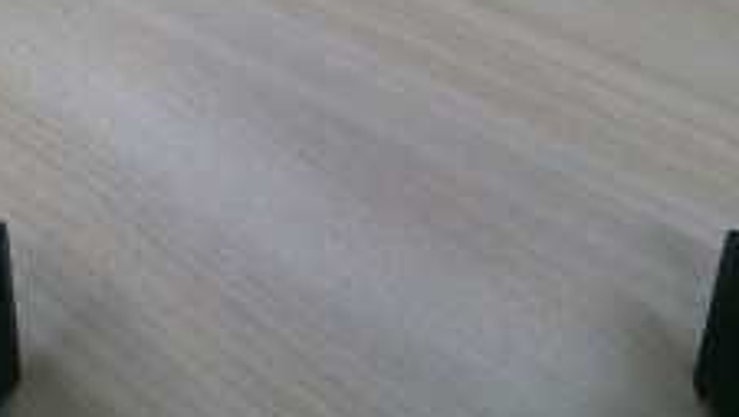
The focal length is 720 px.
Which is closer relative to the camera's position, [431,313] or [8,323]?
[8,323]

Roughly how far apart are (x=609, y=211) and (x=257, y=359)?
5.9cm

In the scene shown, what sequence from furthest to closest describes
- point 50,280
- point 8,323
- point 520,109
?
point 520,109, point 50,280, point 8,323

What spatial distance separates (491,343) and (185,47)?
7.0cm

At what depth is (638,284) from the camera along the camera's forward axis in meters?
0.111

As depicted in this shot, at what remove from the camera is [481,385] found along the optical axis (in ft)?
0.332

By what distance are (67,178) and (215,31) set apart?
0.037 meters

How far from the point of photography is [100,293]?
0.101m

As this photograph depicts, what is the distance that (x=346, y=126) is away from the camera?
0.117 metres

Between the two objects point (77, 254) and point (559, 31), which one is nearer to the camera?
point (77, 254)

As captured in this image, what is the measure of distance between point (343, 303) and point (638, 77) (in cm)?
6.5

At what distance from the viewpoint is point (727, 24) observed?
0.441ft

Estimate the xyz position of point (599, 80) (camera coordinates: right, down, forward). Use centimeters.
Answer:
(3.8, -2.2, 12.6)

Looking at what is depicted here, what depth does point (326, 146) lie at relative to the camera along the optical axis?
0.378ft

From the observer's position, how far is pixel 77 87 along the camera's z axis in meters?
0.115

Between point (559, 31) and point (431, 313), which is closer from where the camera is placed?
point (431, 313)

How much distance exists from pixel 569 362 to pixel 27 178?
0.281 ft

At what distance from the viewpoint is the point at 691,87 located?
127 millimetres

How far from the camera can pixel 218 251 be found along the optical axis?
0.346ft

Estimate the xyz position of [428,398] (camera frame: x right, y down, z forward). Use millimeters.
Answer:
(8, 26, 100)

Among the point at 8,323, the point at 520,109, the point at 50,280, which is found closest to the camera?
the point at 8,323

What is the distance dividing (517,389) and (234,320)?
0.133 feet

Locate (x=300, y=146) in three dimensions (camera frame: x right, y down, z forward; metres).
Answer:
(-0.011, -0.010, 0.115)
